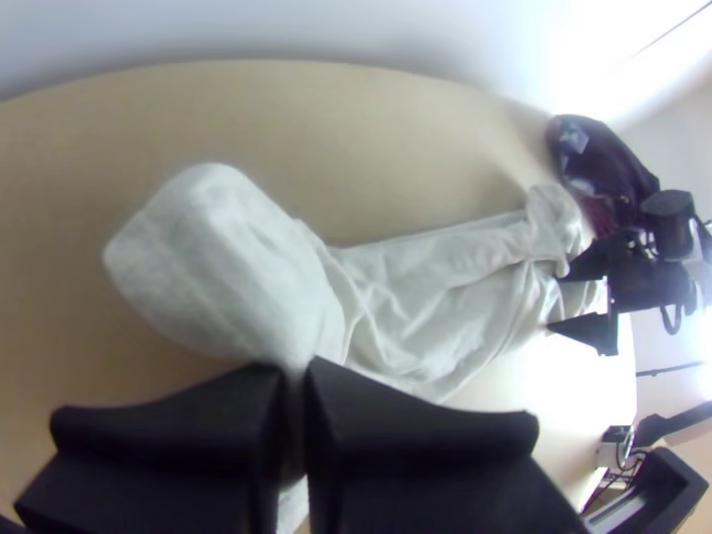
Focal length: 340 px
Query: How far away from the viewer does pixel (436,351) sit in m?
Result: Somewhere near 0.261 m.
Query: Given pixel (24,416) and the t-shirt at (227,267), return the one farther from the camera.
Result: Pixel (24,416), by depth.
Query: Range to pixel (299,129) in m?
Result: Approximately 0.284 m.
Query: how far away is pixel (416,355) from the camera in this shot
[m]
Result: Around 0.252 m.
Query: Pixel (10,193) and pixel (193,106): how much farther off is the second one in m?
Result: Close to 0.091 m.
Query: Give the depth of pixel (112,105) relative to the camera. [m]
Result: The camera is 0.205 m from pixel (112,105).
